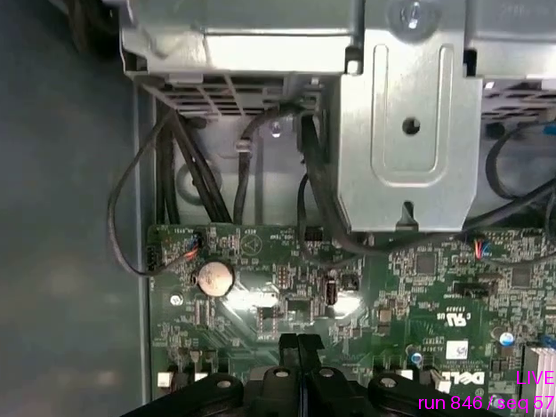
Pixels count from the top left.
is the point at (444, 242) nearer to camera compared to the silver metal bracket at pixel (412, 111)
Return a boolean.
false

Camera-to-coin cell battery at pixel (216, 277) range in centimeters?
20.2

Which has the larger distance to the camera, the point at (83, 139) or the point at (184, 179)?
point at (184, 179)

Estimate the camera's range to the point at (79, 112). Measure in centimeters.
14.0

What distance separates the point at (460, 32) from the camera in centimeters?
11.9

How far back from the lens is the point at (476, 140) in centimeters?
12.1

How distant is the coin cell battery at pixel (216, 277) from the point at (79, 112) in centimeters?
10.9

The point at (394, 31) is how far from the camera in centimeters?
11.9

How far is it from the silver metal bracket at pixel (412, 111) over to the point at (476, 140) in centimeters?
2.5

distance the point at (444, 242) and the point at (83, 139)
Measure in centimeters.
19.7

